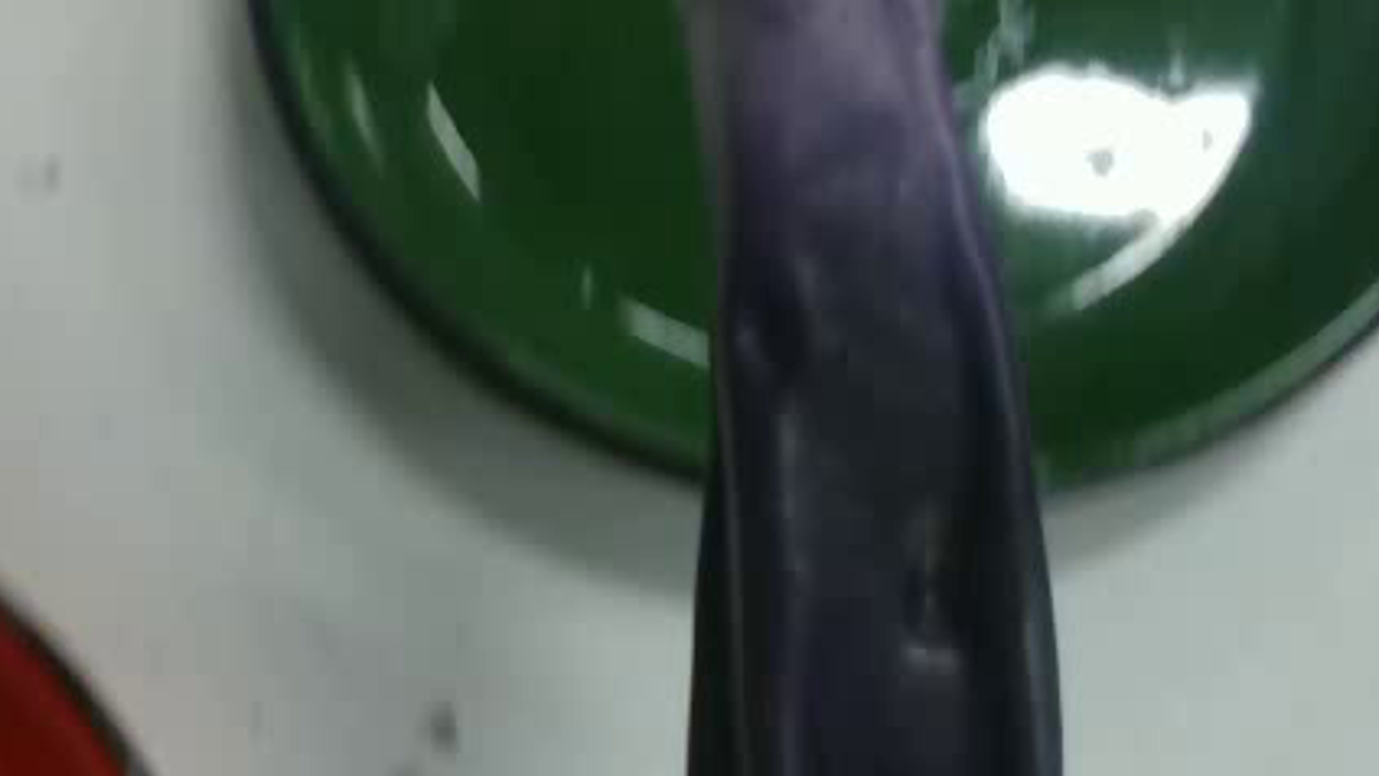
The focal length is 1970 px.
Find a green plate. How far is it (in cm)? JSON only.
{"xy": [1246, 14], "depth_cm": 36.2}
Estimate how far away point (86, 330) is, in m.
0.366
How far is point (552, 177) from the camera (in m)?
0.360
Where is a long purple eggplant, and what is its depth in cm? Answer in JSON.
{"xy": [875, 699], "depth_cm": 15.7}
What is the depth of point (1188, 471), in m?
0.351
